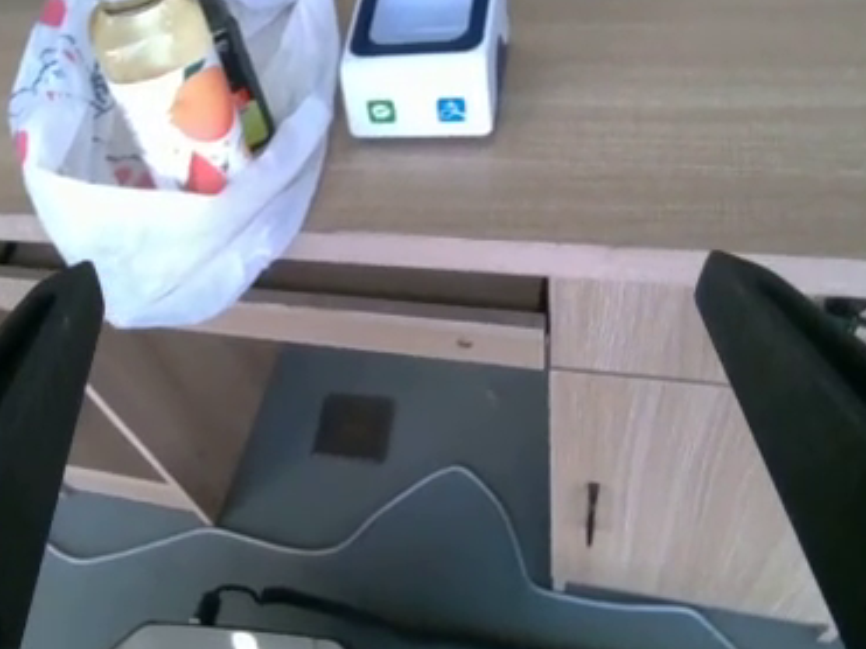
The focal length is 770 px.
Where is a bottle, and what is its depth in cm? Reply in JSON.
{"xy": [148, 29], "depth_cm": 38.1}
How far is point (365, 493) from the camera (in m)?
1.13
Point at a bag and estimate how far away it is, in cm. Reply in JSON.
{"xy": [180, 246], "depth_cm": 43.9}
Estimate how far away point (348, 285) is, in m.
0.57
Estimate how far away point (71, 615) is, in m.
1.12
